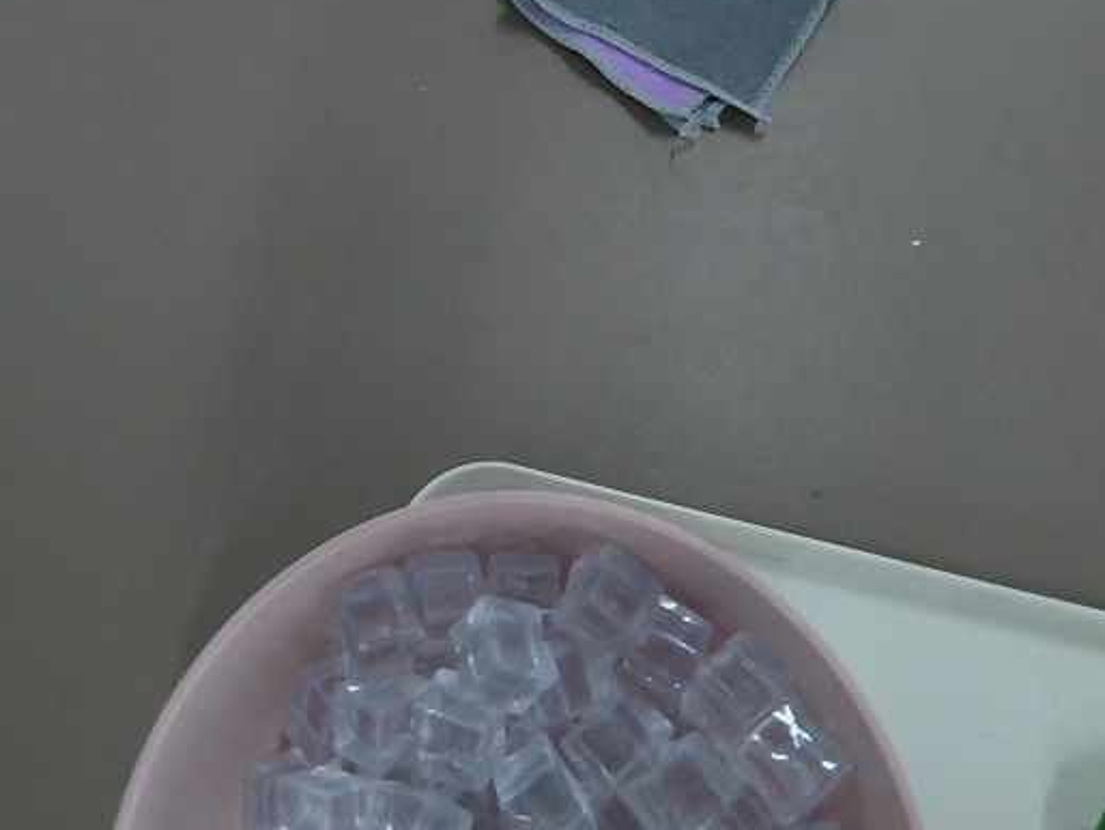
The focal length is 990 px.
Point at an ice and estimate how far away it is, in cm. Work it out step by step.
Position in the image: (794, 757)
Edge pixels: (761, 790), (822, 729)
Apparent span = √((822 - 761)² + (790 - 729)²) = 86 px
Physical span ≈ 2.4 cm
Depth = focal length · physical span / apparent span = 990 · 2.4 / 86 = 27.6 cm
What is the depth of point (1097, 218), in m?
0.429
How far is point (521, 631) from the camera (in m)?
0.276
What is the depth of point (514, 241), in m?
0.421
